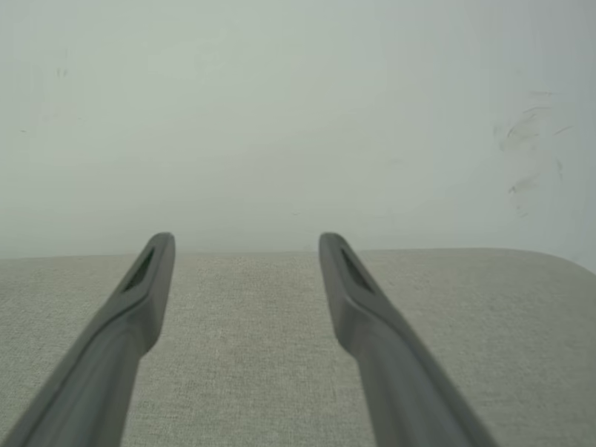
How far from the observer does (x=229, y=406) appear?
249 mm

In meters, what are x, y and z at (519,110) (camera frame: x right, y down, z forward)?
(0.333, -0.172, 0.594)

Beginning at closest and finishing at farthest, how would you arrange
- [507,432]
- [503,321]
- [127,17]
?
[507,432] → [503,321] → [127,17]

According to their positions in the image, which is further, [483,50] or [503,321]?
[483,50]

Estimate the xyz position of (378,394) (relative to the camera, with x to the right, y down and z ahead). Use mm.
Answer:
(15, 33, 72)

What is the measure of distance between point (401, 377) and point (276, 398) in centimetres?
21.5

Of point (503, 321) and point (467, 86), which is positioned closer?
point (503, 321)

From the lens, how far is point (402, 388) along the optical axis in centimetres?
6.7

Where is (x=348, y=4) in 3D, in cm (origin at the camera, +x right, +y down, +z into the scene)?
(7.2, -31.4, 52.7)

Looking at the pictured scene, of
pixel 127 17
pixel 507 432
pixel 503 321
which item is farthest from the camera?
pixel 127 17

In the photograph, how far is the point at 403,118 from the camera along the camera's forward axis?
592 mm

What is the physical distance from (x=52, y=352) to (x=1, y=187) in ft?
1.697

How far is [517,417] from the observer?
25.5 cm

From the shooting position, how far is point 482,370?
292 millimetres

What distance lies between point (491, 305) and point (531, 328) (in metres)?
0.038

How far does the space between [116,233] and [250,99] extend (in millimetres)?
360

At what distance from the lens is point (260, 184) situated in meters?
0.626

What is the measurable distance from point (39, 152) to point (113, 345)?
2.280 feet

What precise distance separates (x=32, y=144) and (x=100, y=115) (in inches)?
5.93

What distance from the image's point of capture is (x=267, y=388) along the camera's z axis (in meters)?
0.264

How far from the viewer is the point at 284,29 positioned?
1.757ft

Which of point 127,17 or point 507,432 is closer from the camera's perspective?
point 507,432

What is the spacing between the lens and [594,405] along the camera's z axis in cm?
26.6
